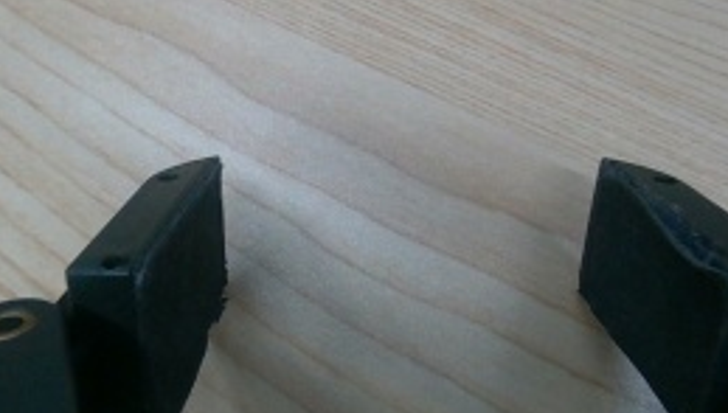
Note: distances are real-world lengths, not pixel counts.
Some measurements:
The distance from point 290,302 to point 496,346 is 4cm.
The depth at point 403,361 is 10cm.
The direct distance between point 133,46 and point 403,361 works out to 9cm.
Point 290,302 is at a depth of 11cm.
The distance from point 678,276 to point 217,80 is 9cm.
The camera is separated from point 217,80 by 13cm.
Between point 338,71 and point 678,276, the one lying at greater depth is point 338,71.
Looking at point 133,46 and point 496,346, the camera sits closer to point 496,346.
